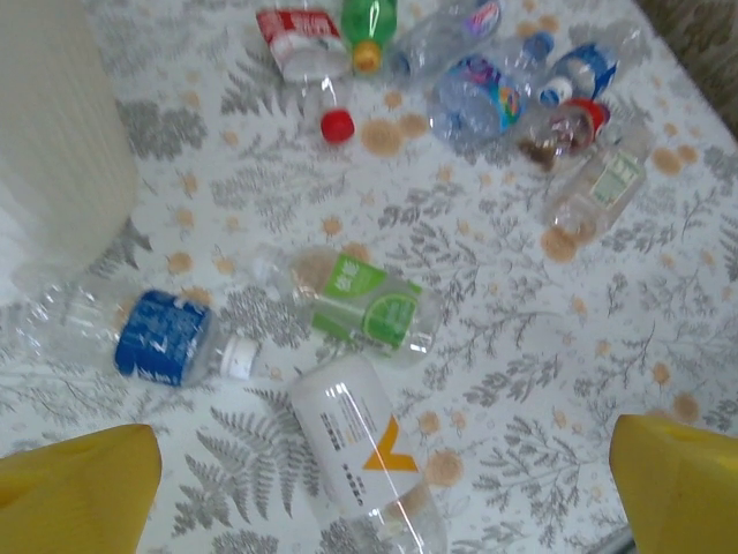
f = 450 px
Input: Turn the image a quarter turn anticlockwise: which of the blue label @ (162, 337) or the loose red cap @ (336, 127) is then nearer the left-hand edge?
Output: The loose red cap
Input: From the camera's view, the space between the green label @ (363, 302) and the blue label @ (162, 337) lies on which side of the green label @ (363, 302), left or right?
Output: Left
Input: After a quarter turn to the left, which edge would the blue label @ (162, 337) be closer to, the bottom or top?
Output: Bottom
